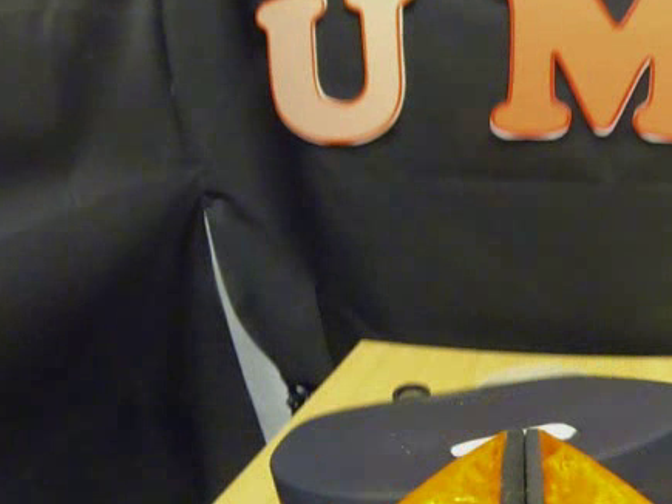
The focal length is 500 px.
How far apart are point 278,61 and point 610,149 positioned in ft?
2.02

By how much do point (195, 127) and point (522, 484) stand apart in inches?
39.89

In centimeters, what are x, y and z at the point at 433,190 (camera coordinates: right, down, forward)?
(15.8, -11.4, 79.2)

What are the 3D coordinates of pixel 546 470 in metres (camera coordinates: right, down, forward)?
(0.055, 0.074, 0.121)

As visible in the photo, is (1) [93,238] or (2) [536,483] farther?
(1) [93,238]

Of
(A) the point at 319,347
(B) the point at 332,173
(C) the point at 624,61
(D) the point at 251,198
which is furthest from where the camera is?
(A) the point at 319,347

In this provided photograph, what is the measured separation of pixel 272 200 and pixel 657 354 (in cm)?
82.5

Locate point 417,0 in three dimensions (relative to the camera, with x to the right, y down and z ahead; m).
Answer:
(0.098, -0.443, 0.676)

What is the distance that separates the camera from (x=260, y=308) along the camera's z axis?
115.2 centimetres

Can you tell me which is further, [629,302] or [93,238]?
[93,238]

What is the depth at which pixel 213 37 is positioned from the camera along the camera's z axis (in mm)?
921

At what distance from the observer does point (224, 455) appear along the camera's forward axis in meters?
1.12

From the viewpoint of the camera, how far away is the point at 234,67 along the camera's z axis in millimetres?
942

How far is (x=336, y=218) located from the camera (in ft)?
3.05

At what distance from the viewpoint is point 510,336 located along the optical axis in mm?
814

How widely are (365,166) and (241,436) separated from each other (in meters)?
0.83

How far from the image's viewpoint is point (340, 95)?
0.82m

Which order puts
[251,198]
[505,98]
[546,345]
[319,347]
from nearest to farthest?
1. [505,98]
2. [546,345]
3. [251,198]
4. [319,347]

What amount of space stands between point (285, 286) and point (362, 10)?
2.229 feet

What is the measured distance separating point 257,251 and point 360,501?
0.96 meters

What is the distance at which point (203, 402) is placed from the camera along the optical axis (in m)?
1.07

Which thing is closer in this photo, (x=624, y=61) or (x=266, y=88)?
(x=624, y=61)

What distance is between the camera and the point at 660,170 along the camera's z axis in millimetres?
587
